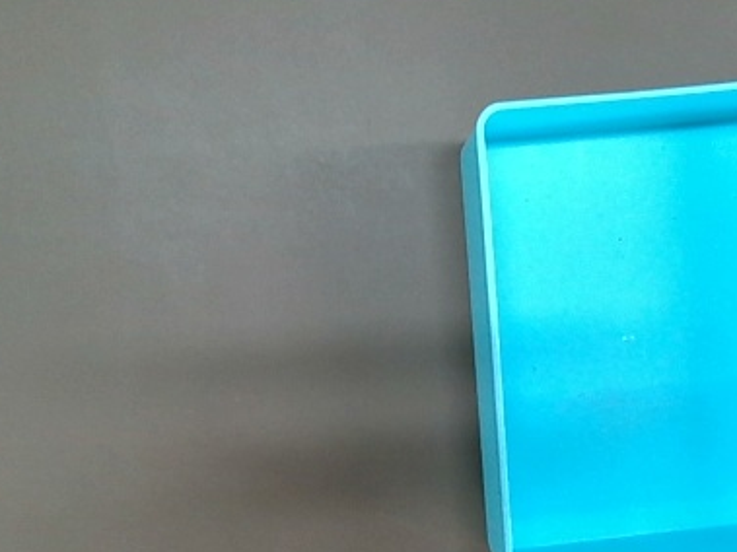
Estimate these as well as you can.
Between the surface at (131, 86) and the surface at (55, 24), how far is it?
It's about 6.2 cm.
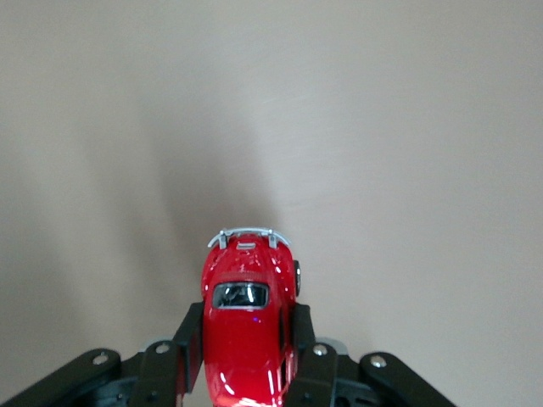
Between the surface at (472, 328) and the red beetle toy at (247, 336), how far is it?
It's about 25.1 cm.
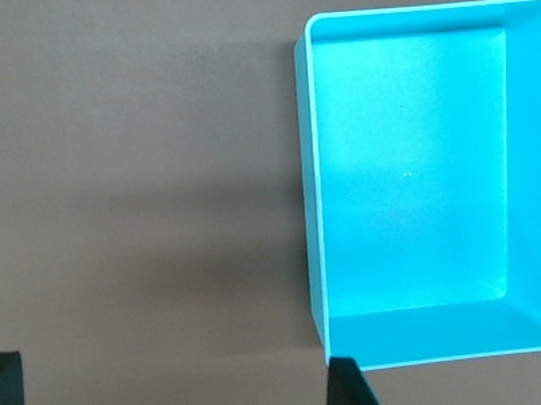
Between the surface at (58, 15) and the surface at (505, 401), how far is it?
It's about 64.9 cm.
